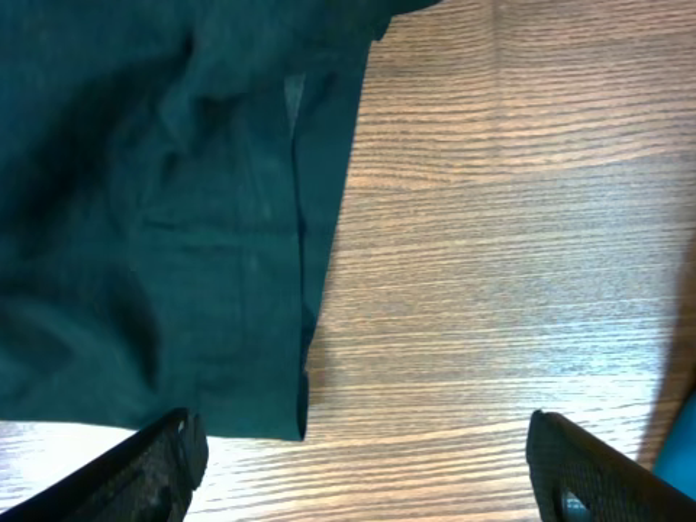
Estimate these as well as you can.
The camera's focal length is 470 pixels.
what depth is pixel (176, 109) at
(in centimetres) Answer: 20.2 centimetres
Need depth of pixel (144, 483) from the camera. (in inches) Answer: 2.9 inches
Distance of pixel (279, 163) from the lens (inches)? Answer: 8.0 inches
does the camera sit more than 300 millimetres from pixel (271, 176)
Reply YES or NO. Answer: NO
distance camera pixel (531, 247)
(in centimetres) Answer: 21.2 centimetres
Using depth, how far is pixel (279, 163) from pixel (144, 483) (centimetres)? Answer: 15.2 centimetres
